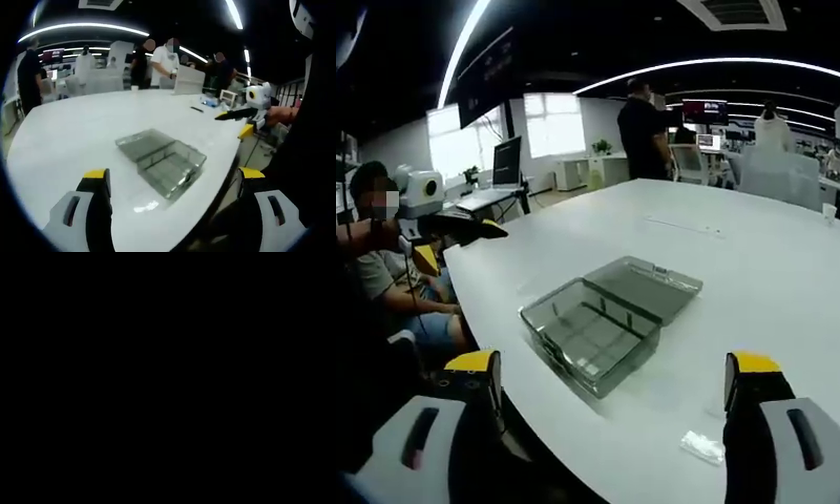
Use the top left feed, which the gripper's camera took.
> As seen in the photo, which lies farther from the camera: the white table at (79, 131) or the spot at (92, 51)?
spot at (92, 51)
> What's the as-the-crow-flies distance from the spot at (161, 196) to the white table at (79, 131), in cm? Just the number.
41.4
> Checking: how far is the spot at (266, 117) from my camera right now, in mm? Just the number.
229
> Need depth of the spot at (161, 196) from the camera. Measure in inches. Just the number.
8.3
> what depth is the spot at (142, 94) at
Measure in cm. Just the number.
105.7
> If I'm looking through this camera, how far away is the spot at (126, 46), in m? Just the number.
3.822
